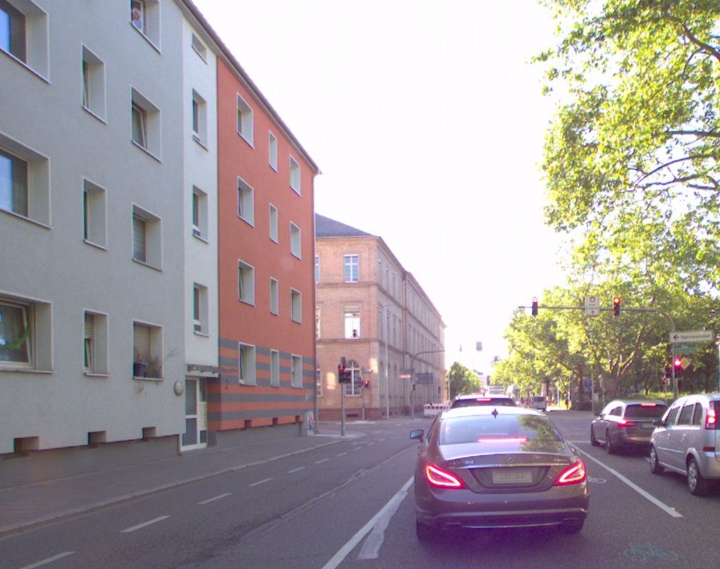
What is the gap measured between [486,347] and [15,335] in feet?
124

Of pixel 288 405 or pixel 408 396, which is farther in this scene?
pixel 408 396

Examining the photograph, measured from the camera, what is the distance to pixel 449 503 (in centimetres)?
538

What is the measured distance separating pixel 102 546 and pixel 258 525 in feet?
5.57

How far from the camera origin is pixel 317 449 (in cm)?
2026

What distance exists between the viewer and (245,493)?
10.6m

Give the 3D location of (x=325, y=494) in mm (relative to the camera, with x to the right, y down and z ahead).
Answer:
(-561, 3435, 9858)

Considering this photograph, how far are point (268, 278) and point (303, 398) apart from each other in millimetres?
5669

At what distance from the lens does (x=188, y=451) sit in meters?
17.9

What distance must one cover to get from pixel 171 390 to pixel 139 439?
70.3 inches

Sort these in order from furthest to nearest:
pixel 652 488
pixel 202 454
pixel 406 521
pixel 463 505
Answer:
1. pixel 202 454
2. pixel 652 488
3. pixel 406 521
4. pixel 463 505

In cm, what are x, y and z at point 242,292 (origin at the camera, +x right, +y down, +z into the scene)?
(-388, 38, 2255)

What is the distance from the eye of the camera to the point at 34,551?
7.07m

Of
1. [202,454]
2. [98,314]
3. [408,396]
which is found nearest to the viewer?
[98,314]

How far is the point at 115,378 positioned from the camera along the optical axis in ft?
47.9

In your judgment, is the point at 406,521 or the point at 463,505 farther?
the point at 406,521

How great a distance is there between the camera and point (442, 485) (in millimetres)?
5509

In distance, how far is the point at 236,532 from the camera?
291 inches

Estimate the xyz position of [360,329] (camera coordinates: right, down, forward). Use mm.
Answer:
(322, 3373, 45982)

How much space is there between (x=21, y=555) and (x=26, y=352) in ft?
21.8

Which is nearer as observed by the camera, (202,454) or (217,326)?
(202,454)

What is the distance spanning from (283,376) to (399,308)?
3190cm

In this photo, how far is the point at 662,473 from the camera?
10.3 meters
